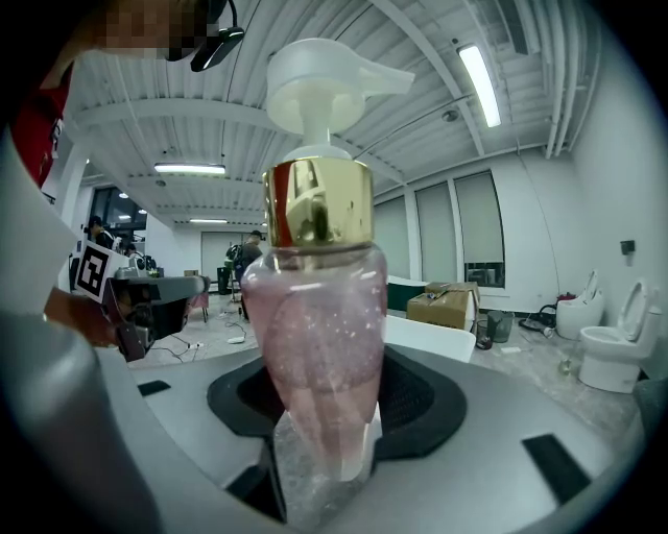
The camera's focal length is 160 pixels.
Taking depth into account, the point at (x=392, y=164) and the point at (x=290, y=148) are 6.9 ft apart.
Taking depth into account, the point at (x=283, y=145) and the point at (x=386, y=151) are 6.2 ft apart.
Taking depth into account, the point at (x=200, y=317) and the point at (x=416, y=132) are 17.7 ft apart.
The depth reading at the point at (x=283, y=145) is 7.5 ft.
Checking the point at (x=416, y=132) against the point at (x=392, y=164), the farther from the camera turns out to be the point at (x=392, y=164).
